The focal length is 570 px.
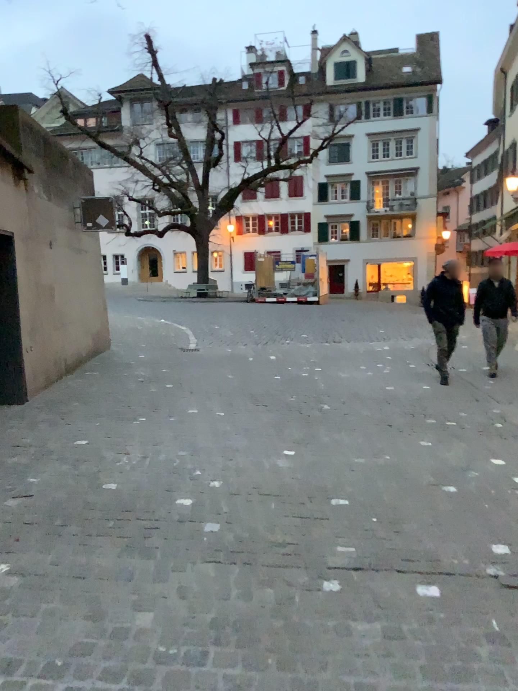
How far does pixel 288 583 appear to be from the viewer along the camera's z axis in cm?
256

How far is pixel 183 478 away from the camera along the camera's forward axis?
3.90 m

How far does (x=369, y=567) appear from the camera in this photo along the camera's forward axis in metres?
2.71

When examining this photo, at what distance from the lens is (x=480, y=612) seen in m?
2.34

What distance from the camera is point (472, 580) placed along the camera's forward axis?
2.60 metres

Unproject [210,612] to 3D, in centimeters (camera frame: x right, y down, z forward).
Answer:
(-19, 112, 232)

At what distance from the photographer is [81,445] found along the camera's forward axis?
4590 mm

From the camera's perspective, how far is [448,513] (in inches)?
133

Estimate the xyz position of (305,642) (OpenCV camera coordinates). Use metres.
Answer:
(0.18, 1.14, 2.14)

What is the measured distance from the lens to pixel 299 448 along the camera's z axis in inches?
181

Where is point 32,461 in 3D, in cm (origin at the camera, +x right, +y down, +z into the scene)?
(-167, 91, 421)

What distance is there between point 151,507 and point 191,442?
4.43 feet

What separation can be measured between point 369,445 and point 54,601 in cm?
291

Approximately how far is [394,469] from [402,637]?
6.55ft

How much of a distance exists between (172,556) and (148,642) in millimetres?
667

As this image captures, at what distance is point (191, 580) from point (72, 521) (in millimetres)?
956

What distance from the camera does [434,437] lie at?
4895 millimetres
